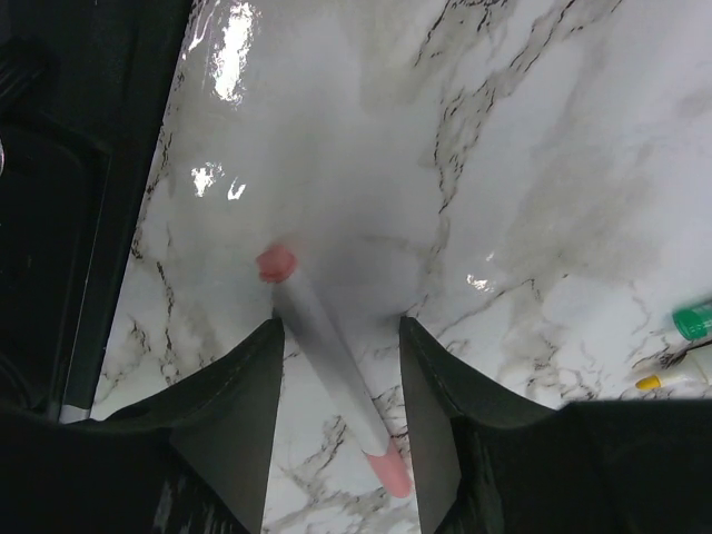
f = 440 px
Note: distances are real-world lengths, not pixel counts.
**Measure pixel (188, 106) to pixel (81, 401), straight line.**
12.7 centimeters

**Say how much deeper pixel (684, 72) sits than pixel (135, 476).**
5.8 centimeters

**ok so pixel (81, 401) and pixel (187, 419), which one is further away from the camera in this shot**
Pixel (81, 401)

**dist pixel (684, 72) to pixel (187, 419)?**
14.0 centimeters

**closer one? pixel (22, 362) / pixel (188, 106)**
Pixel (188, 106)

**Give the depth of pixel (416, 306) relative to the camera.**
14.8 centimeters

